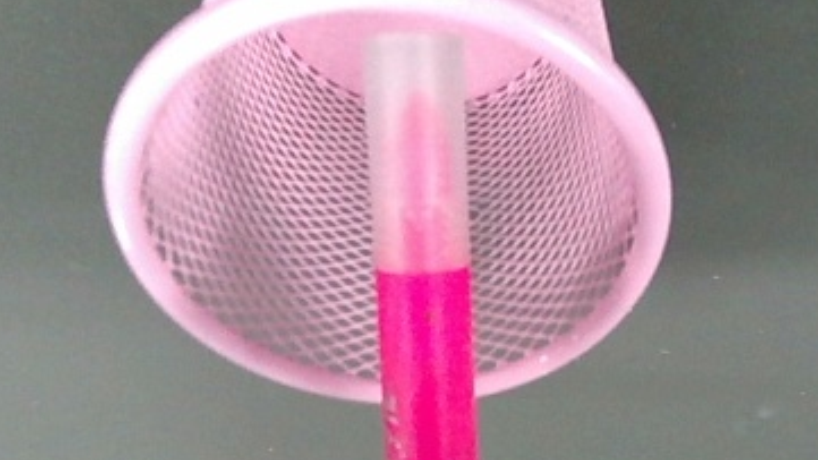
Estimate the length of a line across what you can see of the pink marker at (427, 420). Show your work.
Physical size ~ 1.5 cm
Opposite edges: (384, 422), (475, 419)
Size in the image = sqrt((475 - 384)**2 + (422 - 419)**2) = 91 px
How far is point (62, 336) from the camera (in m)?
0.30
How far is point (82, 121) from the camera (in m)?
0.24
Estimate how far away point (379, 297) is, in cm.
13.9
